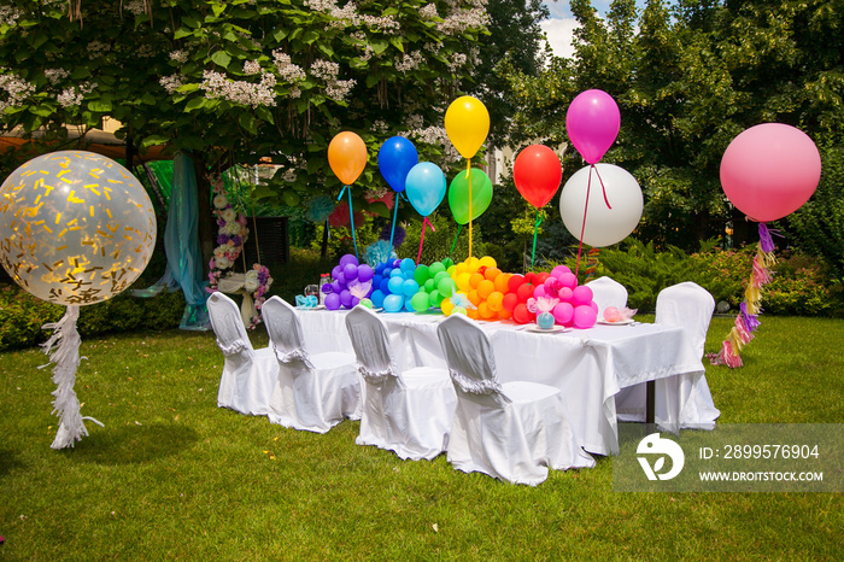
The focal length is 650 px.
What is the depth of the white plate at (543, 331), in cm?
446.1
